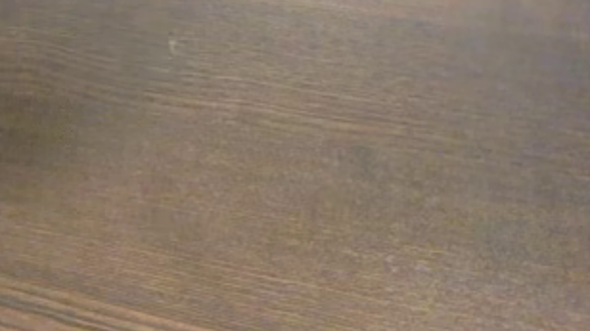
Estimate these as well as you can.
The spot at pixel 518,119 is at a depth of 43.4 cm.
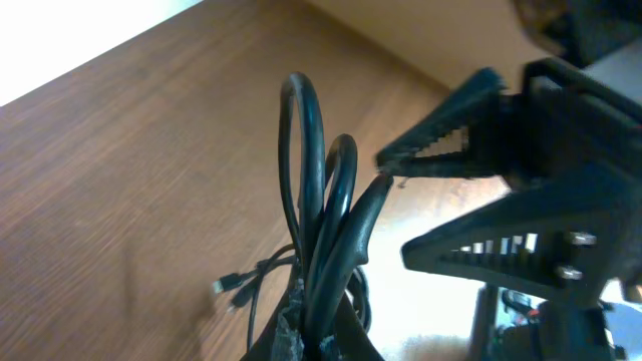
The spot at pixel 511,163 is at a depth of 18.6 cm.
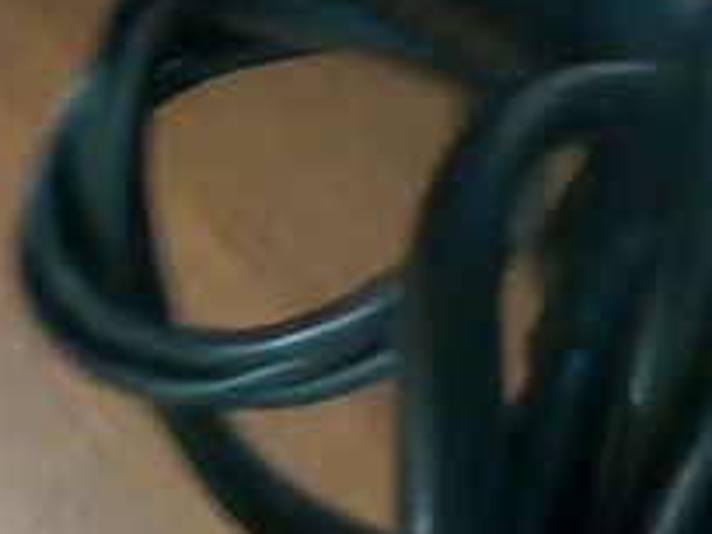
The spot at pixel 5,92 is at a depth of 68.1 cm.
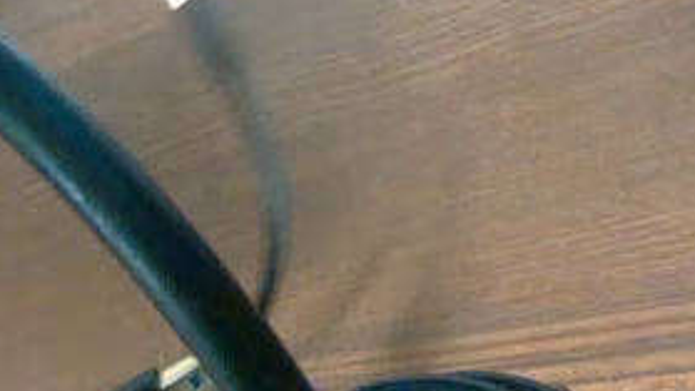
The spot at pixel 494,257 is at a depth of 38.1 cm.
